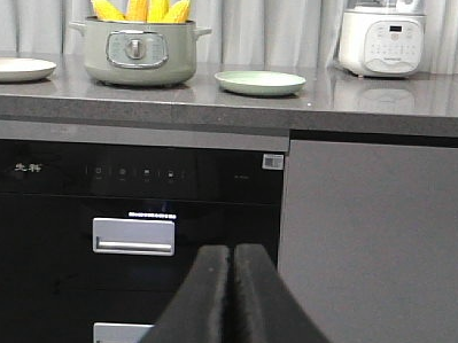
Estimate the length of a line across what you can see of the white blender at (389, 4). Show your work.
True size ~ 21.9 cm
Endpoints: (346, 2), (424, 7)
Apparent size = sqrt((424 - 346)**2 + (7 - 2)**2) = 78 px
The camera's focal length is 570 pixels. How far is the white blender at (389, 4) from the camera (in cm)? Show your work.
Depth = focal length * true size / apparent size = 570 * 21.9 / 78 = 160.0 cm
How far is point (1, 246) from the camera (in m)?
1.160
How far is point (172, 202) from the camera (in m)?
1.137
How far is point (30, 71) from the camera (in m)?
1.180
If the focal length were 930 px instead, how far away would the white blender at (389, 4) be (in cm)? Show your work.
Depth = focal length * true size / apparent size = 930 * 21.9 / 78 = 261.1 cm
